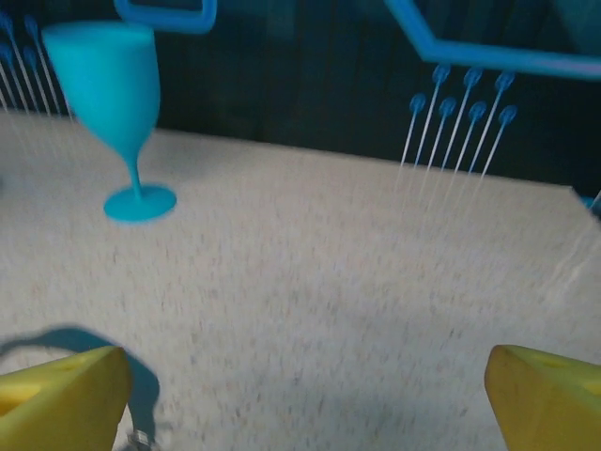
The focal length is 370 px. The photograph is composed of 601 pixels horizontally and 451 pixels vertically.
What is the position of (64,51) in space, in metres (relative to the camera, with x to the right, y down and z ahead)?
(-0.174, -0.131, 0.267)

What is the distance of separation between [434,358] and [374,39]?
35.5cm

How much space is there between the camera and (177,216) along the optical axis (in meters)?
0.39

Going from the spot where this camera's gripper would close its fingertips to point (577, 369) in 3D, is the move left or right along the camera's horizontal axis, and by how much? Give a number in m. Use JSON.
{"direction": "right", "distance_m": 0.055}

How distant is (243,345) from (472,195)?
1.121 ft

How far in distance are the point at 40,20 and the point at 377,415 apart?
0.61 metres

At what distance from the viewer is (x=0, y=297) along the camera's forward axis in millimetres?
288

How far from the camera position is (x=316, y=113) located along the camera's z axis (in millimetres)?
492

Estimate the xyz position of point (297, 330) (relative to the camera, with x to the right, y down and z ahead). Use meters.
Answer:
(-0.004, 0.078, 0.283)

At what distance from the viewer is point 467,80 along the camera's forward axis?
437mm

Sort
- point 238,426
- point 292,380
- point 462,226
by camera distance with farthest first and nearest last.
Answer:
point 462,226 > point 292,380 > point 238,426

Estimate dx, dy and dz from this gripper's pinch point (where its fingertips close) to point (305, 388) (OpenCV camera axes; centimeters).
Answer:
(0.1, 7.3, 15.4)

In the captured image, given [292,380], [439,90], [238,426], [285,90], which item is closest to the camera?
[238,426]

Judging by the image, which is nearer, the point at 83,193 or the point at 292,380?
the point at 292,380

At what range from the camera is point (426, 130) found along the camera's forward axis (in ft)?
1.57

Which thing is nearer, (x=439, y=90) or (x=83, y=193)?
(x=83, y=193)

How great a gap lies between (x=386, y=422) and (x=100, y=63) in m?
0.33

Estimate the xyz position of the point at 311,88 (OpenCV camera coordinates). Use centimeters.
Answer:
(1.2, -18.2, 47.4)

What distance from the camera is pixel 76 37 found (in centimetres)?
30.5

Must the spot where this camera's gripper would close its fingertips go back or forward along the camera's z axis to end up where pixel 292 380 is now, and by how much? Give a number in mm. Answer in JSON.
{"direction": "forward", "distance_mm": 158}

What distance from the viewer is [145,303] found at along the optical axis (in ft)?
0.96

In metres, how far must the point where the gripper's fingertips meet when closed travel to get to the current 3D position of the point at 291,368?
0.18

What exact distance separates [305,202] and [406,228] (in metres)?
0.12

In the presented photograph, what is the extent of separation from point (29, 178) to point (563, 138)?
2.123 ft

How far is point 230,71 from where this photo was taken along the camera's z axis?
1.573 feet

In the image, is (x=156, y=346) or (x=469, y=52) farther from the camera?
(x=469, y=52)

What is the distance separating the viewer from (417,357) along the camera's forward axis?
271 mm
